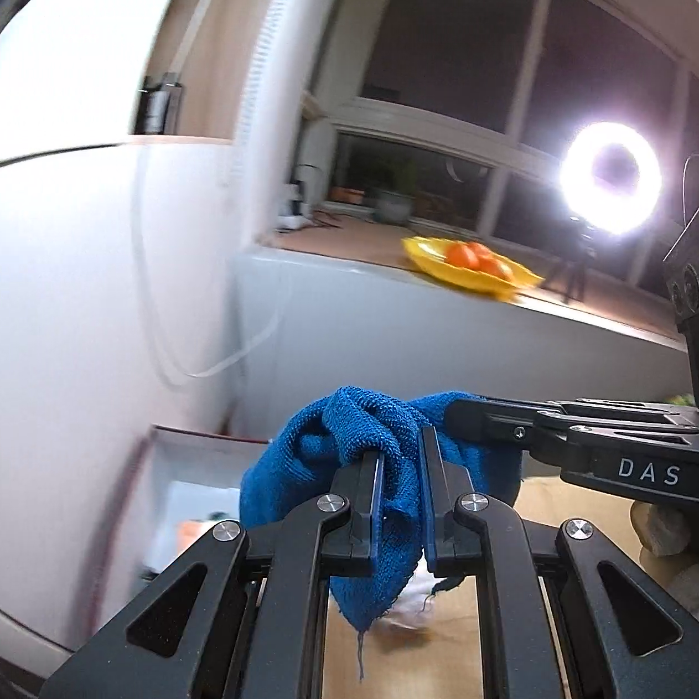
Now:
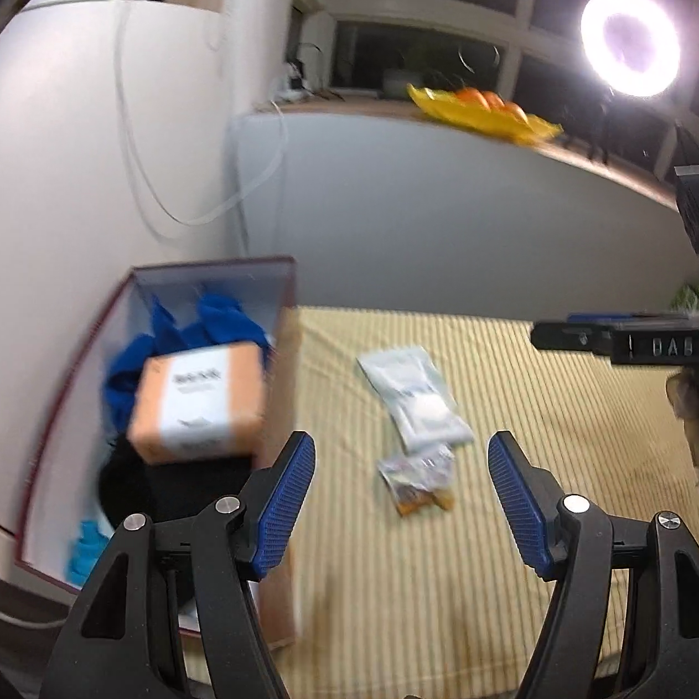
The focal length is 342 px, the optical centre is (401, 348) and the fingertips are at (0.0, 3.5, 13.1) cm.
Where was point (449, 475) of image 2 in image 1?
[428, 616]
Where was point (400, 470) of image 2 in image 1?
[391, 615]
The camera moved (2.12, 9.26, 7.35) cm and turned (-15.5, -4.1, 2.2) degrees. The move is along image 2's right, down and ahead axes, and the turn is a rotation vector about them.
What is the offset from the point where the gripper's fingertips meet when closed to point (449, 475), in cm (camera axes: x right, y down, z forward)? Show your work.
In image 1: (428, 616)
Lens distortion: too large to triangulate
Depth by eye ≈ 26.1 cm
Right of the camera ≈ 3.9 cm
Down from the camera ≈ 10.3 cm
Offset = (right, down, depth) - fingertips = (3.9, 10.3, 26.1) - (0.0, 3.5, 13.1) = (3.9, 6.8, 13.0) cm
Between the fingers? no
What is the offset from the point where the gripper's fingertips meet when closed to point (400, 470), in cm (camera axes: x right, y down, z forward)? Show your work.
In image 1: (391, 615)
Lens distortion: large, but it has little effect on this depth
Corrected for the turn = (391, 615) rotated by (15.5, 4.1, -2.2) degrees = (422, 489)
Shift in x = 422 - 400 = 22 px
Pixels from centre = 422 - 401 = 21 px
Depth = (focal length × move right - pixels from centre × move ahead) / shift = (342 × 2.12 - 21 × 7.35) / 22 = (725.04 - 154.35) / 22 = 570.69 / 22 = 25.9 cm
Right of the camera ≈ -0.1 cm
Down from the camera ≈ 9.8 cm
Offset = (right, down, depth) - fingertips = (-0.1, 9.8, 25.9) - (0.0, 3.5, 13.1) = (-0.1, 6.3, 12.8) cm
Between the fingers? no
